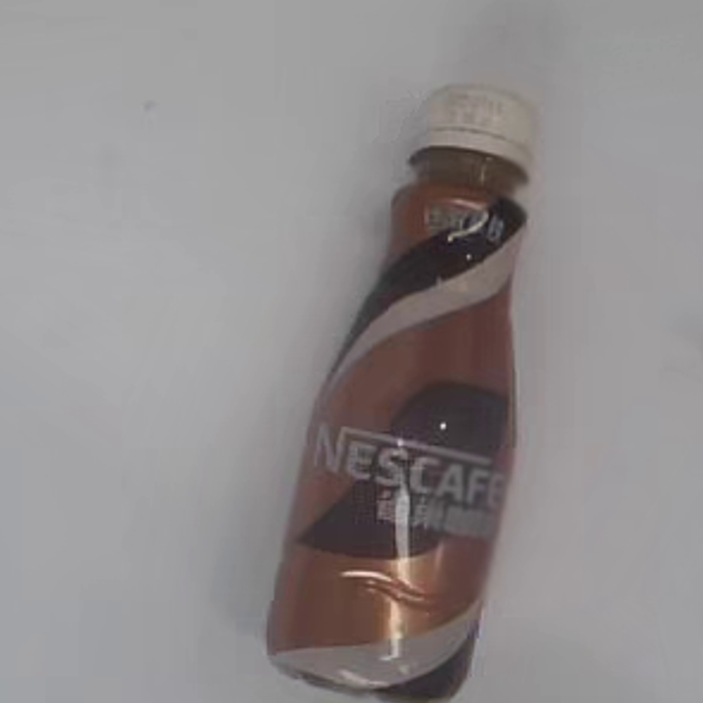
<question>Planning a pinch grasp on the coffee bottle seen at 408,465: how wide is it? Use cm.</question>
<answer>Approximately 5.1 centimeters.</answer>
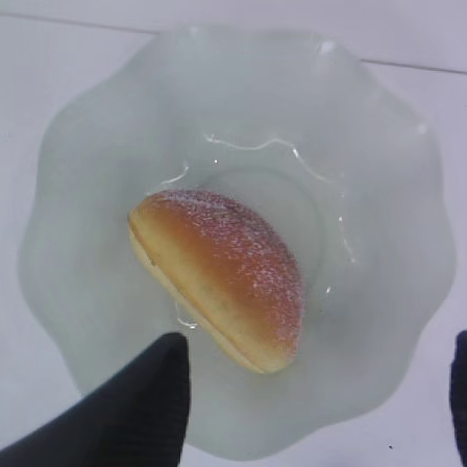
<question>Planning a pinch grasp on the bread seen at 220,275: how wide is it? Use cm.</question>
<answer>Approximately 5.8 centimeters.</answer>
